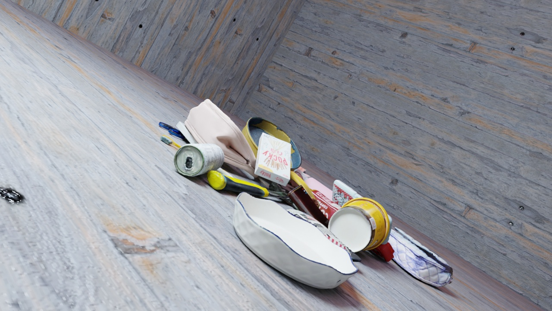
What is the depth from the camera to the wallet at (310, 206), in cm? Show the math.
Edge pixels: (296, 187), (326, 226)
Real size across the view ≈ 11.1 cm
Apparent size = √((326 − 296)² + (226 − 187)²) = 49 px
Focal length ≈ 400 px
Distance from the camera = focal length × real size / apparent size = 400 × 11.1 / 49 = 90.6 cm
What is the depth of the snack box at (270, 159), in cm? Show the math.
Edge pixels: (272, 136), (272, 181)
Real size across the view ≈ 11.5 cm
Apparent size = 181 − 136 = 45 px
Distance from the camera = focal length × real size / apparent size = 400 × 11.5 / 45 = 102.2 cm
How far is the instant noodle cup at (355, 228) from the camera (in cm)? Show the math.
Edge pixels: (345, 203), (383, 243)
Real size across the view ≈ 12.2 cm
Apparent size = √((383 − 345)² + (243 − 203)²) = 55 px
Distance from the camera = focal length × real size / apparent size = 400 × 12.2 / 55 = 88.7 cm
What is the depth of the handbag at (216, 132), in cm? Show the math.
Edge pixels: (188, 114), (256, 175)
Real size across the view ≈ 23.8 cm
Apparent size = √((256 − 188)² + (175 − 114)²) = 91 px
Distance from the camera = focal length × real size / apparent size = 400 × 23.8 / 91 = 104.6 cm
